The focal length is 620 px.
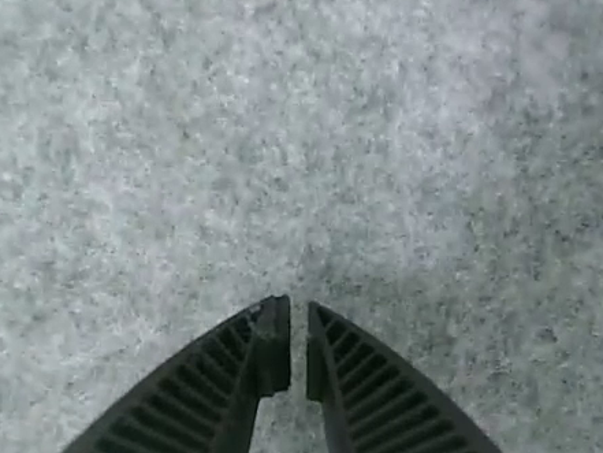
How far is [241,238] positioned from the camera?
0.452 ft

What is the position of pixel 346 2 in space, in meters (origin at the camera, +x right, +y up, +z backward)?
(0.010, 0.052, -0.142)

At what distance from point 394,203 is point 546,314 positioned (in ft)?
0.138

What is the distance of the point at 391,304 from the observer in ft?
0.451

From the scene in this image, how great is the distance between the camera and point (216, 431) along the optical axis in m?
0.095

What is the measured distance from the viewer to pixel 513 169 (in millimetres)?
141

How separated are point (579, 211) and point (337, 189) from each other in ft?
0.182

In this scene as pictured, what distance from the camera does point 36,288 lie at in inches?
5.34

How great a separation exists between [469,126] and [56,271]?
0.318 ft

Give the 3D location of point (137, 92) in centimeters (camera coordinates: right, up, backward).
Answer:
(-3.7, 3.0, -13.9)

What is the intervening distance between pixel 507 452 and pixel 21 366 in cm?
10.6

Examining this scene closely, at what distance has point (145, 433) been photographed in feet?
0.305

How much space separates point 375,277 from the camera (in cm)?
13.8

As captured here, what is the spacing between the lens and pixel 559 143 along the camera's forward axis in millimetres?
141

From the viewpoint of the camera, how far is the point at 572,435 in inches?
5.38

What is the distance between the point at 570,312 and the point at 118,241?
0.102 meters

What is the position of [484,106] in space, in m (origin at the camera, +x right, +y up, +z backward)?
(0.042, 0.028, -0.141)

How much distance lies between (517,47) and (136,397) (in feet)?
0.365
